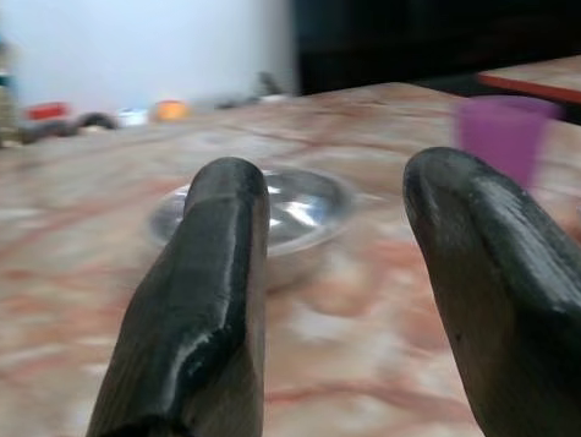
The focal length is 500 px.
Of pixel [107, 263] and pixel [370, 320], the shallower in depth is pixel [370, 320].
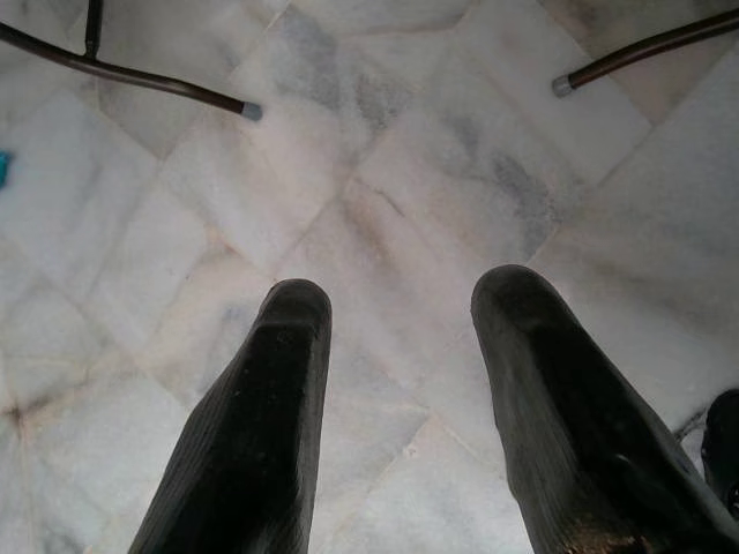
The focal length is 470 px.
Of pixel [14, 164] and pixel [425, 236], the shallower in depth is pixel [425, 236].
